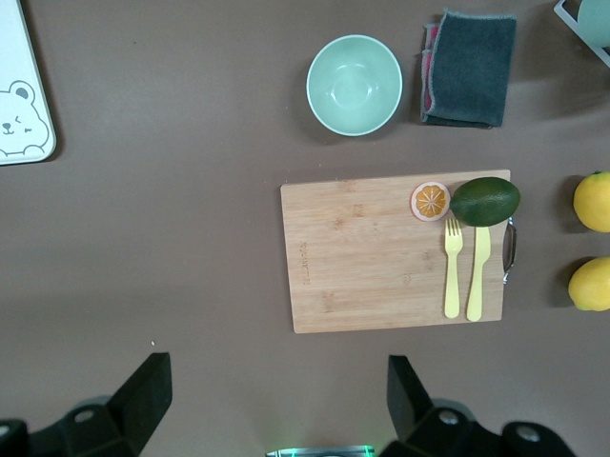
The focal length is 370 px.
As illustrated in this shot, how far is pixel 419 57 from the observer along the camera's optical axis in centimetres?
50.0

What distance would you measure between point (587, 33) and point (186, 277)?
2.144ft

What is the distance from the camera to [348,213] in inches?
21.32

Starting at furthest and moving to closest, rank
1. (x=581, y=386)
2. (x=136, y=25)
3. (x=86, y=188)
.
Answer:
1. (x=581, y=386)
2. (x=86, y=188)
3. (x=136, y=25)

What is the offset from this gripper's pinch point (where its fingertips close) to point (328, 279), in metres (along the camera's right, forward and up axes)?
(0.043, 0.404, -0.016)

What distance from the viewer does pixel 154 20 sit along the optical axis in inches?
19.55

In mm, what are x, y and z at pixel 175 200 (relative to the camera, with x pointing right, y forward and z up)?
(-198, 556, 45)

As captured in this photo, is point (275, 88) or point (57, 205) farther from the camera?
point (57, 205)

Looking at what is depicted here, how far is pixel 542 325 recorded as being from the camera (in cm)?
58.9

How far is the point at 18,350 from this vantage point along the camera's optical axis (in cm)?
62.2

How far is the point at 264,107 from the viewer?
521 mm

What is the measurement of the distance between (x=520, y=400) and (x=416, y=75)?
56.1 cm

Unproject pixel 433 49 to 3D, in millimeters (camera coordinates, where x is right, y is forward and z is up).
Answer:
(163, 474, 233)

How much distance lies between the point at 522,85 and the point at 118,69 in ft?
1.85

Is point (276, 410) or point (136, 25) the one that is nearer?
point (136, 25)

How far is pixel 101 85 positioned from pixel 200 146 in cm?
16.1

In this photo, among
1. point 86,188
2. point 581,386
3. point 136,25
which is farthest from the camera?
point 581,386

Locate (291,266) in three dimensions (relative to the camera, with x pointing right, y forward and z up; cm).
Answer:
(-2.5, 56.3, -5.5)

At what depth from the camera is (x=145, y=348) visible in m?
0.62

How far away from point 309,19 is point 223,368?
555 mm

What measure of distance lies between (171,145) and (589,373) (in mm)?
765

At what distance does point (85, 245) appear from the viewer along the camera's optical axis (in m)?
0.58

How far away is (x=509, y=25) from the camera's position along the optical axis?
0.47m

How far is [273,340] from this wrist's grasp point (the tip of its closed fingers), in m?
0.46

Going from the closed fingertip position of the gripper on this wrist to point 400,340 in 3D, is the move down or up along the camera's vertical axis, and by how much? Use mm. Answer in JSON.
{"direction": "down", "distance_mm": 121}

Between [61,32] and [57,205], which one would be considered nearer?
[61,32]

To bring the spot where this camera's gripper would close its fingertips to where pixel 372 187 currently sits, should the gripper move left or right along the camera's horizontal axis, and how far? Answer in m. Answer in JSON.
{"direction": "right", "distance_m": 0.104}
